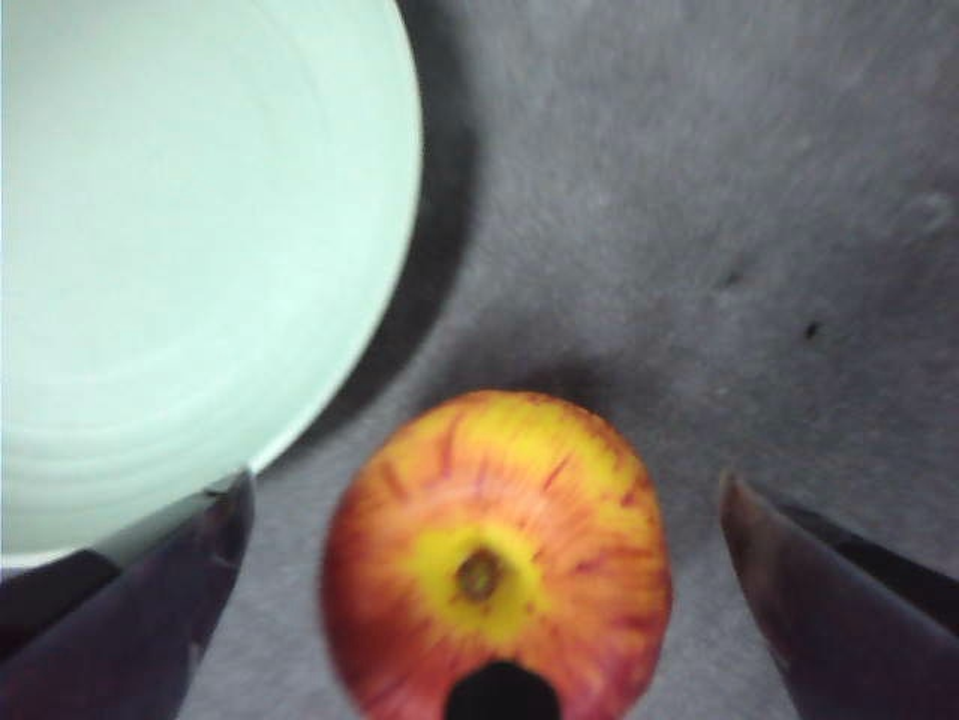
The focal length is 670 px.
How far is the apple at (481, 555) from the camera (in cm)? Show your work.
Actual span ~ 6.3 cm
Opposite edges: (324, 555), (667, 555)
Apparent span = 667 - 324 = 343 px
Depth = focal length * actual span / apparent span = 670 * 6.3 / 343 = 12.3 cm
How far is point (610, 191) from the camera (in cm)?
18.7
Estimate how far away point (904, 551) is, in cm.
17.7
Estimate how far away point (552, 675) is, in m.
0.116
